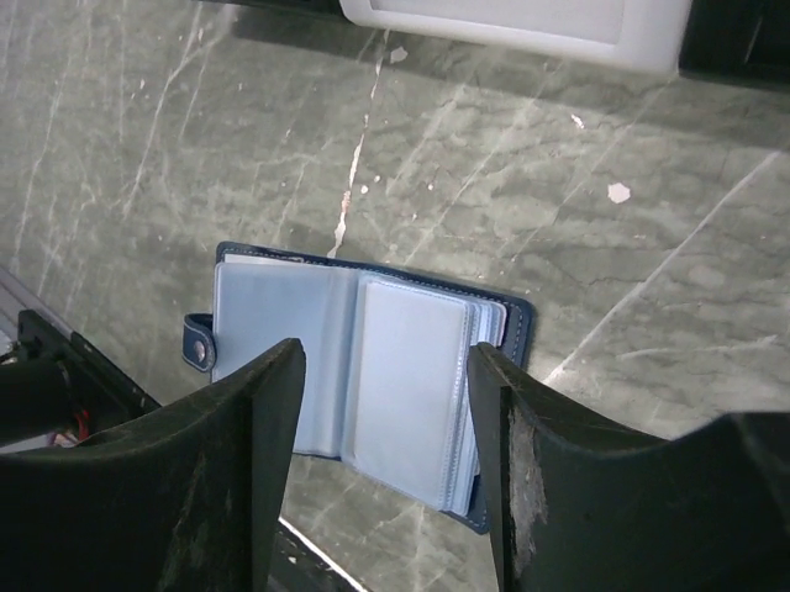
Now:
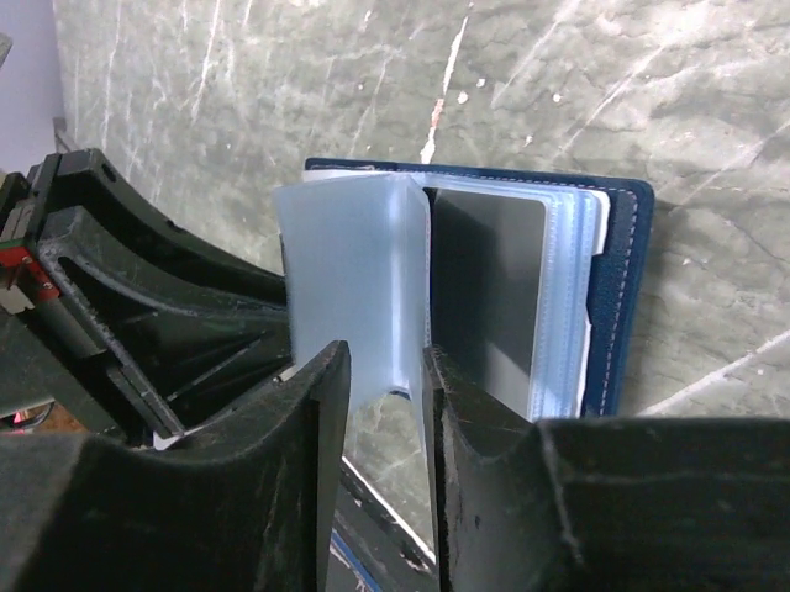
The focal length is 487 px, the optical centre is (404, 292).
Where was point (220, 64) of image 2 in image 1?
[154, 170]
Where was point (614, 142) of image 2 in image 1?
[471, 215]
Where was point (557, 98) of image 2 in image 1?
[430, 187]
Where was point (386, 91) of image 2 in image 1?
[305, 187]
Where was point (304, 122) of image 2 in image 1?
[234, 214]
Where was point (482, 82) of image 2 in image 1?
[377, 178]
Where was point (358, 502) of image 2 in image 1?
[292, 559]
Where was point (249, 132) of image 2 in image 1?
[182, 225]
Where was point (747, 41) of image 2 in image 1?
[538, 150]
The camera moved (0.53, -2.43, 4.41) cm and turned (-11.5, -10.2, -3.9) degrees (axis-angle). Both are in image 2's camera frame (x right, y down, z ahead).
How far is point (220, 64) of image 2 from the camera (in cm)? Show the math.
Match in image 1: (154, 170)
Lens distortion: small
With the camera's turn undone = (154, 170) rotated by (11.5, 10.2, 3.9) degrees = (253, 58)
Shift in x = 253 - 220 = 33 px
Pixels from centre = 253 - 404 = -151 px
Depth = (focal length * move right - pixels from centre * move ahead) / shift = (487 * 0.53 - (-151) * 4.41) / 33 = (258.11 - (-665.91)) / 33 = 924.02 / 33 = 28.0 cm
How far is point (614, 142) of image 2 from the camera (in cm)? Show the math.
Match in image 1: (471, 215)
Lens distortion: small
With the camera's turn undone = (471, 215) rotated by (11.5, 10.2, 3.9) degrees = (578, 112)
Shift in x = 578 - 614 = -36 px
Pixels from centre = 578 - 404 = 174 px
Depth = (focal length * move right - pixels from centre * move ahead) / shift = (487 * 0.53 - 174 * 4.41) / (-36) = (258.11 - 767.34) / (-36) = -509.23 / (-36) = 14.1 cm
